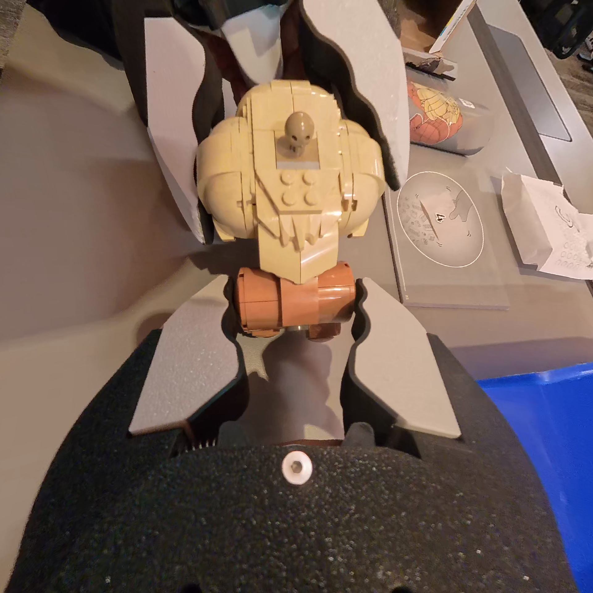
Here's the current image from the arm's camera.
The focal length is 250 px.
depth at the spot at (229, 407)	7.0 cm
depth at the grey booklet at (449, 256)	24.6 cm
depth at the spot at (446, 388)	7.1 cm
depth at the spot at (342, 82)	11.0 cm
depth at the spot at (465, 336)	22.3 cm
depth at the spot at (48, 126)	17.9 cm
